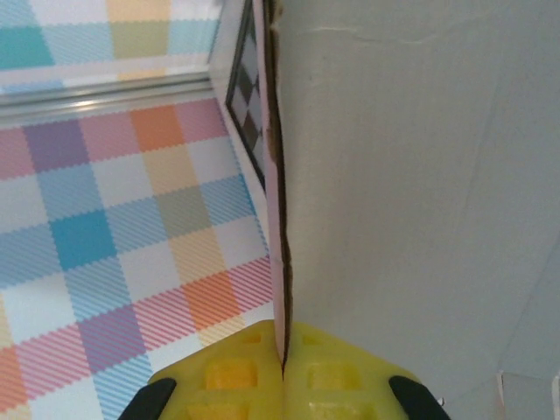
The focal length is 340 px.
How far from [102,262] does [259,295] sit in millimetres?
288

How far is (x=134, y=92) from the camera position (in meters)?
0.650

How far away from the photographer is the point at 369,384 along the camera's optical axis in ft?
0.203

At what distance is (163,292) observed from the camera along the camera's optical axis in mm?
613

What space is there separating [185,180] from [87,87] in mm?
238

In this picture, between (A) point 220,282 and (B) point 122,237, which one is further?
(A) point 220,282

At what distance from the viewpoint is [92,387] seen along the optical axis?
21.52 inches

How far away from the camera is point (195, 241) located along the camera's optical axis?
0.651m

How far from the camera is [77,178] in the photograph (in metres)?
0.604

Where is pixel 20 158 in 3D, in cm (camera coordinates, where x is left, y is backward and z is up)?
(43.5, -58.0, 8.9)

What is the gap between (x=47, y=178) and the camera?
1.930 feet

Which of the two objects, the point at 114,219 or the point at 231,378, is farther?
the point at 114,219

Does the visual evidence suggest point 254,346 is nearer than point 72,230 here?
Yes

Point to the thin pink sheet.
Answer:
[273, 174]

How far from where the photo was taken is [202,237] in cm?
65.7

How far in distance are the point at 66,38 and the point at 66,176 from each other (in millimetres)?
226

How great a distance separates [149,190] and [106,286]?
0.185 metres

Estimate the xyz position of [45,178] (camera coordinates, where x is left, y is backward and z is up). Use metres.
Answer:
(0.398, -0.587, 0.056)
